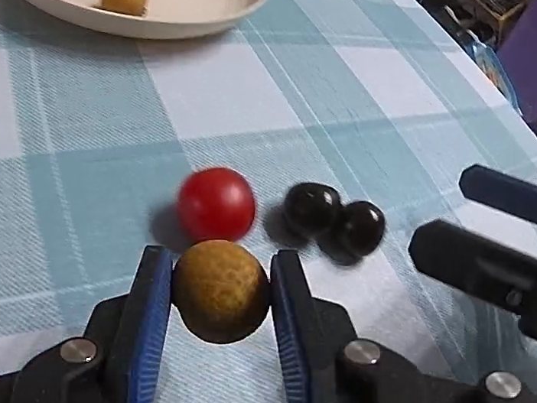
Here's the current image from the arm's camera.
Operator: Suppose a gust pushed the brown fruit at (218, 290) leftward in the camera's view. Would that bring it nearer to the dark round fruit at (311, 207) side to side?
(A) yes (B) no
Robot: (B)
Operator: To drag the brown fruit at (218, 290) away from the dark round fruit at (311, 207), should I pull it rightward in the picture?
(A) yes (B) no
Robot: (B)
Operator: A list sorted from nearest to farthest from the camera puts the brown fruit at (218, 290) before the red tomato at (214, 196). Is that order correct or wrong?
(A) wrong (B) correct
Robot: (B)
